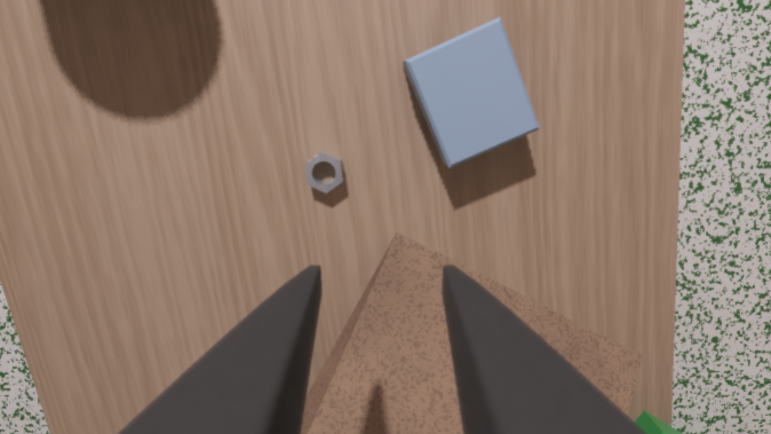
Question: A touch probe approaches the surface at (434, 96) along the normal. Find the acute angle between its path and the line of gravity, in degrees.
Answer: 0 degrees

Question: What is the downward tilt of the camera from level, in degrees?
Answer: 76 degrees

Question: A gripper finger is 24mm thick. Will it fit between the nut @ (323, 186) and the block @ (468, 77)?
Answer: yes

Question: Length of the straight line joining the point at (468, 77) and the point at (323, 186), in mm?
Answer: 78mm

